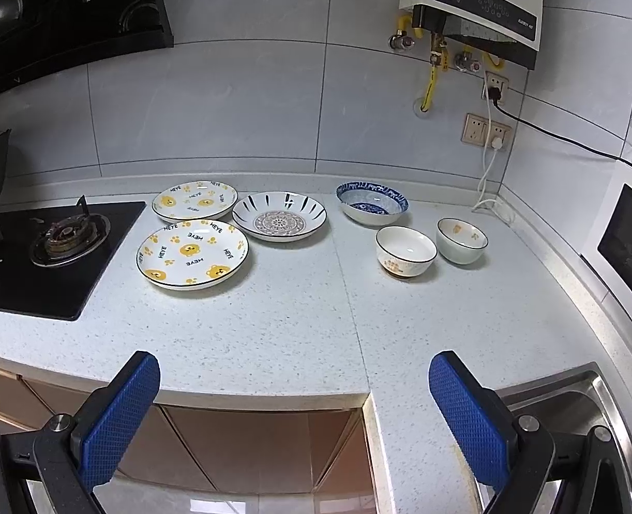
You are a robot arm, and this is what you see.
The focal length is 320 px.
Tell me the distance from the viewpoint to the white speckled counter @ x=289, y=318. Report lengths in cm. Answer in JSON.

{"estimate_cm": 43.7}

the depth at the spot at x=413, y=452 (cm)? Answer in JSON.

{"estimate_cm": 28.8}

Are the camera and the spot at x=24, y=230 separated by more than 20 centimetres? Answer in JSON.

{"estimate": true}

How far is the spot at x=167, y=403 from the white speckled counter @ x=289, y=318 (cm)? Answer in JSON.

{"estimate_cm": 20.3}

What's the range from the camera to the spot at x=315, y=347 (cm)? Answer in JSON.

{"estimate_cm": 40.1}

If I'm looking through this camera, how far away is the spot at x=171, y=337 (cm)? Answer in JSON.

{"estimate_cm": 38.1}

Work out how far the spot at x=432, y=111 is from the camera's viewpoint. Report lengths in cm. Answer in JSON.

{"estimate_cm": 69.3}

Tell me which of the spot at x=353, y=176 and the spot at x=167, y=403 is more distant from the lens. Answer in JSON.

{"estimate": "spot at x=353, y=176"}

